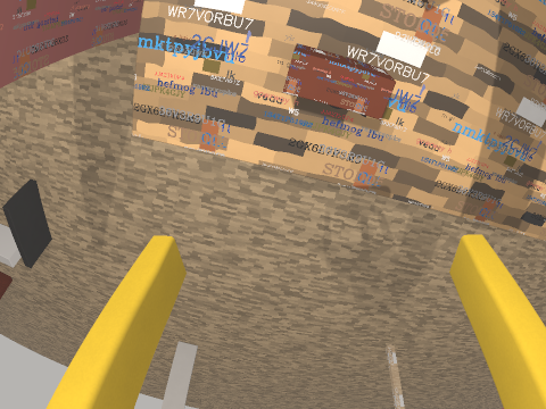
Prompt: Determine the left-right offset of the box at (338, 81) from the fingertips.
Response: 1.8 cm to the right

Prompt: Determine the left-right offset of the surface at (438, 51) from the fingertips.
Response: 12.4 cm to the right

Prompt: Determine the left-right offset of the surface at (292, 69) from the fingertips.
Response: 2.0 cm to the left

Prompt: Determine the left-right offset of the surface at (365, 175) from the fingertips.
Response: 5.7 cm to the right

